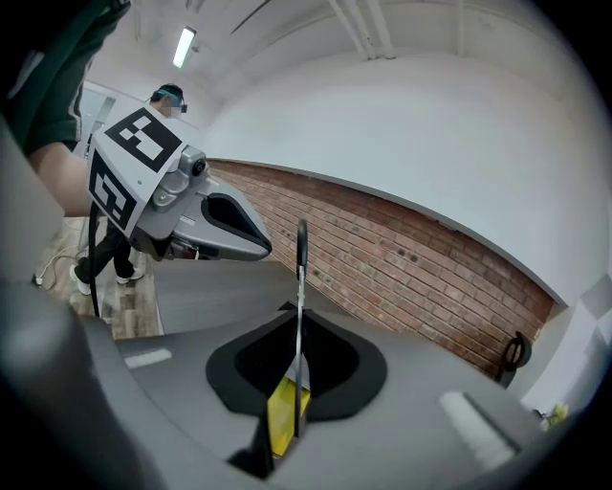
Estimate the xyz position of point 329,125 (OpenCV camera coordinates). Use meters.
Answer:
(0.192, -0.818, 0.879)

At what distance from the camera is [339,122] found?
0.836m

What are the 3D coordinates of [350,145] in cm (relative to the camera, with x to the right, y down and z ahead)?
(29.4, -57.7, 78.0)

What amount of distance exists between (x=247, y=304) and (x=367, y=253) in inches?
26.40

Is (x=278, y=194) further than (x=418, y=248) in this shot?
Yes

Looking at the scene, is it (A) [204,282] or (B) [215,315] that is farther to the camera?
(A) [204,282]

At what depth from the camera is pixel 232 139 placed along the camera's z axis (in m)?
1.708

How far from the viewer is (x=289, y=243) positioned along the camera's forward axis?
109.7 cm

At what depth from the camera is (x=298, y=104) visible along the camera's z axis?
1.087m

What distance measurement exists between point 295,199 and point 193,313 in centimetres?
98.2

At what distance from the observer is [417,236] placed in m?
0.655

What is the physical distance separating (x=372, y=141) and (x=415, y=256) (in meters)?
0.690

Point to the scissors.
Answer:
[298, 315]

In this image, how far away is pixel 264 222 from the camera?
128.1 centimetres

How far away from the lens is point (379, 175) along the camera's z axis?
0.677 m

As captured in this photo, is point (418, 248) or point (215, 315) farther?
point (418, 248)

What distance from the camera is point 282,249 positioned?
1.123 meters

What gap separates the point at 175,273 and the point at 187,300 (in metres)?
0.152
